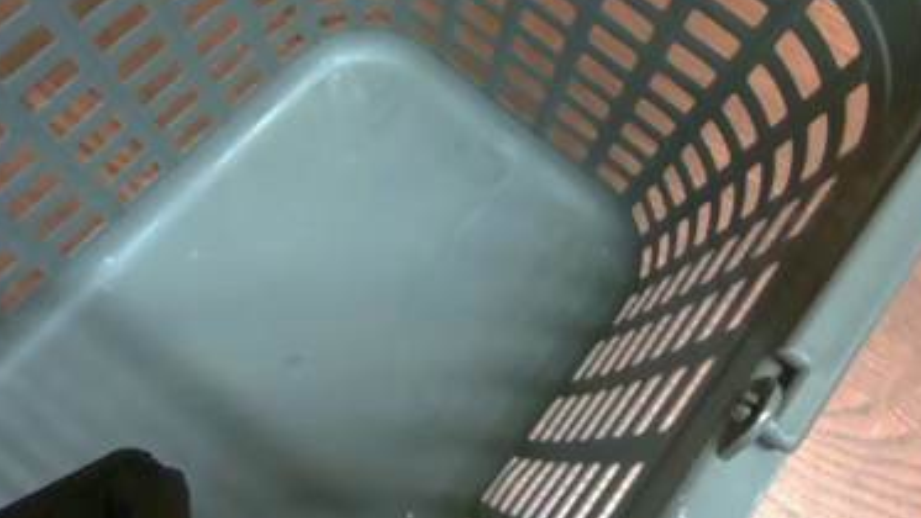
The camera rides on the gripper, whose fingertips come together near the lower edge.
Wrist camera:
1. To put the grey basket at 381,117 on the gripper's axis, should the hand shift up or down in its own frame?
Go down.
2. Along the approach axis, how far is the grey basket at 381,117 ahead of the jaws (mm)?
About 371 mm, forward only.
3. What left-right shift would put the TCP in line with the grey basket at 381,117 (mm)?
101 mm left, roughly.
